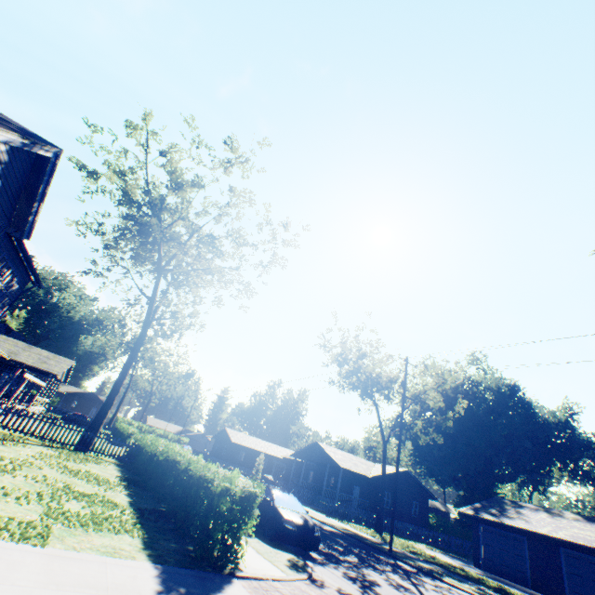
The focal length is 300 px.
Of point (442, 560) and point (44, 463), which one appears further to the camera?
point (442, 560)

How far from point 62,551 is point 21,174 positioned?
35.4 ft

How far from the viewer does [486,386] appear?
51750mm

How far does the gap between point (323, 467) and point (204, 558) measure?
4124 cm

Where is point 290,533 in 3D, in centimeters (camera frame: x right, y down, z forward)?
(-25, 834, 1053)

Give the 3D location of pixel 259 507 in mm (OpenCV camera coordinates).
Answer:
(-1542, 8588, 12188)

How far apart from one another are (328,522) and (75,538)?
20604 millimetres

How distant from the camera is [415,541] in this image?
29.1m

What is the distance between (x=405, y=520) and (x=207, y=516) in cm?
3934

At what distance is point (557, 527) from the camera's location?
21.5m

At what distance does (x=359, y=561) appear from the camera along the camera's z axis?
12.4 m

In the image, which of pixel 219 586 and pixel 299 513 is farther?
pixel 299 513

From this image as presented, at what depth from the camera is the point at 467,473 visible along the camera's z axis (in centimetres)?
4841

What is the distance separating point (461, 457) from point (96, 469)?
50.1 meters

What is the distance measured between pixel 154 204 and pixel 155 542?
799 inches

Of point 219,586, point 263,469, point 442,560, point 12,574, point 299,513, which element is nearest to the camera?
point 12,574

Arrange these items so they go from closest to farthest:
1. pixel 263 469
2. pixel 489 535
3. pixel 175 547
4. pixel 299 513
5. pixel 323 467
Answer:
pixel 175 547, pixel 299 513, pixel 489 535, pixel 323 467, pixel 263 469

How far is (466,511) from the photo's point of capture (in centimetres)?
2509

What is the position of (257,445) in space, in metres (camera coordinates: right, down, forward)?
(-7.77, 29.17, 58.53)

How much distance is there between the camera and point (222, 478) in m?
7.75

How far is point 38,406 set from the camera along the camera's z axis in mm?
32969

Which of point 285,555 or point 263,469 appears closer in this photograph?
point 285,555

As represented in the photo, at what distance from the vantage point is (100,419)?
19.6m
